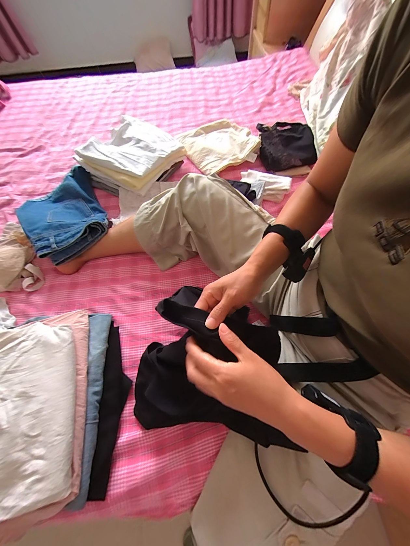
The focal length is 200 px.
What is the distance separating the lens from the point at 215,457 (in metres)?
0.39

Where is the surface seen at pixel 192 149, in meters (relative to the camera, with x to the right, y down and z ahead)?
(-0.046, -0.465, 0.761)

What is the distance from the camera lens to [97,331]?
46.3cm

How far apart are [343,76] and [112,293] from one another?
110.6 cm

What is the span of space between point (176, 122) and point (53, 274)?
821mm

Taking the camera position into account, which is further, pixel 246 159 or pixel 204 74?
pixel 204 74

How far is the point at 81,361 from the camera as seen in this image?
40.8cm

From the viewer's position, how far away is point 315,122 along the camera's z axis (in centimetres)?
79.8

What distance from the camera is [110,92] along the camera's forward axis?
1.06 meters

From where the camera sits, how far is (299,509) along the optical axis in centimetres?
29.1

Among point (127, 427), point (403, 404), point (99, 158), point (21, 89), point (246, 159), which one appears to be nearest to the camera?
point (403, 404)

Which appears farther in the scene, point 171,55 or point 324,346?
point 171,55

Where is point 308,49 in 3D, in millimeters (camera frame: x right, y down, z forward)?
(541, -1165, 1048)

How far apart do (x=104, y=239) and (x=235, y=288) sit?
1.465 feet

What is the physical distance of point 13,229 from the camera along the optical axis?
651mm

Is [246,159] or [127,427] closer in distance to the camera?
[127,427]

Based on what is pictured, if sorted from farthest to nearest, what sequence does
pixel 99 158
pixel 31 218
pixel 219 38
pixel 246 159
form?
pixel 219 38 → pixel 246 159 → pixel 99 158 → pixel 31 218

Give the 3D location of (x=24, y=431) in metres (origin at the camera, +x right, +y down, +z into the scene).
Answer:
(-0.287, 0.253, 0.321)

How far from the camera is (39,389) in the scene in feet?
1.15

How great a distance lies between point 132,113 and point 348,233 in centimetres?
111.3

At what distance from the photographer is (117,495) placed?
0.36 metres

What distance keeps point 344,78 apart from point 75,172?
103.2cm

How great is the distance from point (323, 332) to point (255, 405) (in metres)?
0.16
